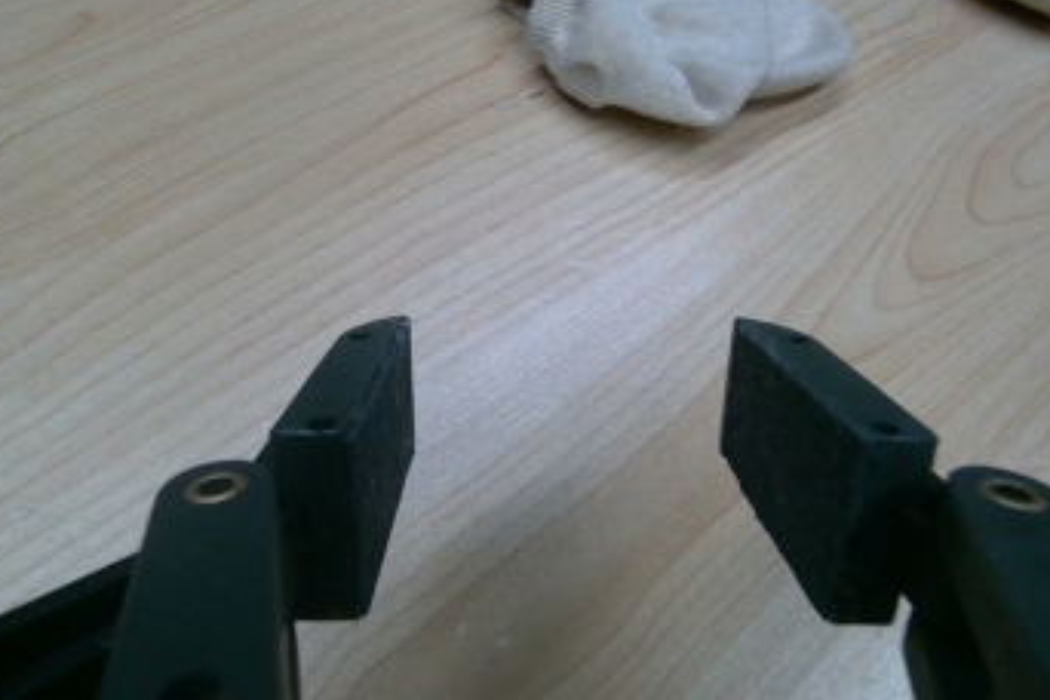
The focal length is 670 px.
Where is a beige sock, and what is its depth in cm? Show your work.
Pixel: (680, 38)
Opposite edges: (532, 44), (848, 44)
Apparent size = 848 − 532 = 316 px
Actual size ≈ 9.4 cm
Depth = focal length × actual size / apparent size = 670 × 9.4 / 316 = 19.9 cm
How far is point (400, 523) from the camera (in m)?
0.127
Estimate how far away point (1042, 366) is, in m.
0.150
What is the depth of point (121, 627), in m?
0.050
